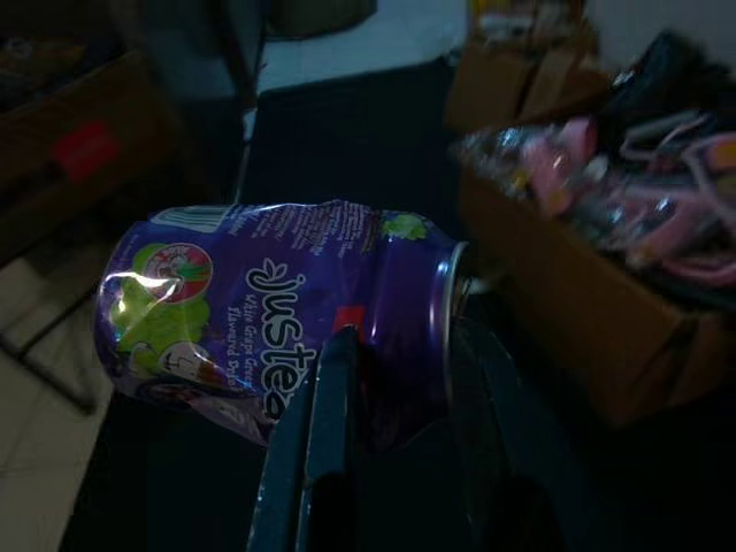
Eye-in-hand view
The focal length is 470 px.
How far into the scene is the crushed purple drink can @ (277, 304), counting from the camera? 11.3 centimetres
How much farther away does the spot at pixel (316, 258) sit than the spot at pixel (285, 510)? 5.3 centimetres
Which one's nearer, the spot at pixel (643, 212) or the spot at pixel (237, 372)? The spot at pixel (237, 372)
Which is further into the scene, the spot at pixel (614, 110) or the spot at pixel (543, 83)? The spot at pixel (543, 83)
